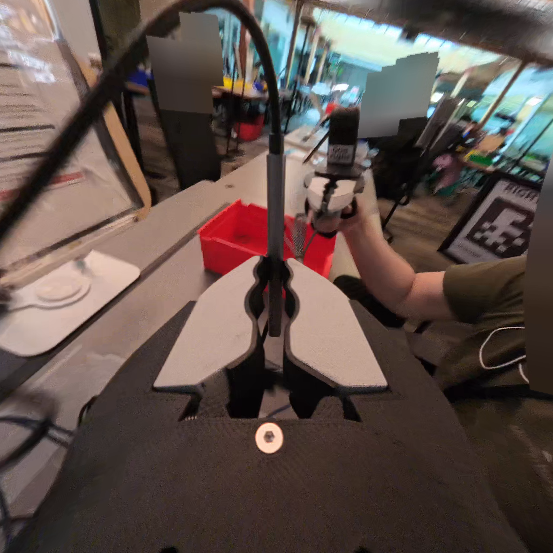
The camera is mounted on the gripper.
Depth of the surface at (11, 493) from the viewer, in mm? 238 mm
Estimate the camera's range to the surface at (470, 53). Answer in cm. 454.3 cm
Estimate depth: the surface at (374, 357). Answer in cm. 7.1 cm
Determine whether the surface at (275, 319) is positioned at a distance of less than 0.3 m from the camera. Yep
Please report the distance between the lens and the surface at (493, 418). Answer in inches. 13.2 in
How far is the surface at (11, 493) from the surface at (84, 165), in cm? 39.3 cm
